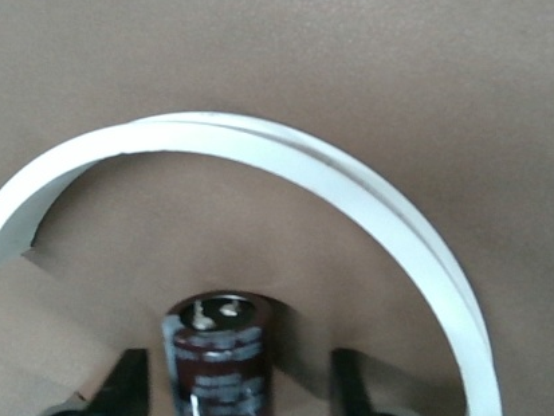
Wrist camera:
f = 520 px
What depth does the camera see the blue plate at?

blue plate not found

What's the camera depth reading for the dark brown capacitor?

roughly 0.134 m

Estimate how far from the lens the point at x=118, y=255 is.

roughly 0.166 m

Any white curved bracket in view? Write 1 for yes and 0 for no.

1

How far is the point at x=179, y=380 from the point at x=152, y=74?

roughly 0.084 m

